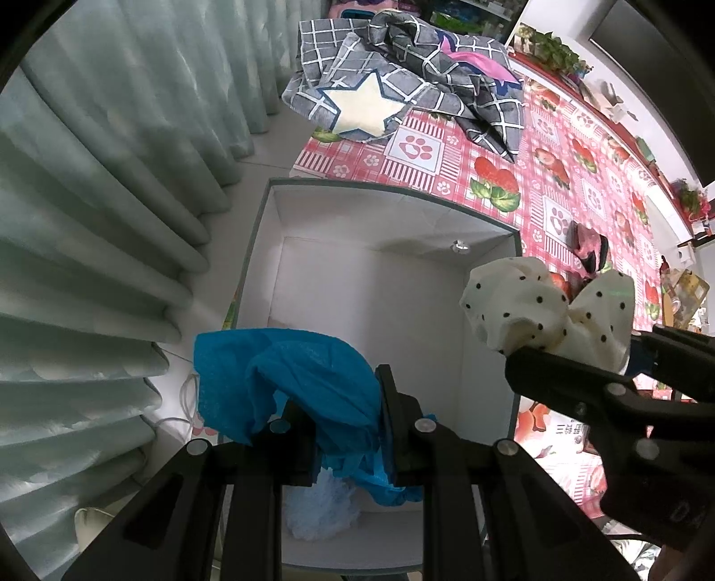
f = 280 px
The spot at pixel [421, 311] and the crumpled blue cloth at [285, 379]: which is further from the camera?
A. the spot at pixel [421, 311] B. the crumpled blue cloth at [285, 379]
A. the spot at pixel [421, 311]
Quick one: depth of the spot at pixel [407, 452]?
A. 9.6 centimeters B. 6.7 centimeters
B. 6.7 centimeters
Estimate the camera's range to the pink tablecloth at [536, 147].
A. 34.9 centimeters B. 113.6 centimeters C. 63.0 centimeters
A. 34.9 centimeters
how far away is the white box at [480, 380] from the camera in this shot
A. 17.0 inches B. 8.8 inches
B. 8.8 inches
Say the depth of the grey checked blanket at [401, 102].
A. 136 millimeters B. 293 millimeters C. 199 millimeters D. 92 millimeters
B. 293 millimeters
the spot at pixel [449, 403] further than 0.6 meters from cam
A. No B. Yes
A. No
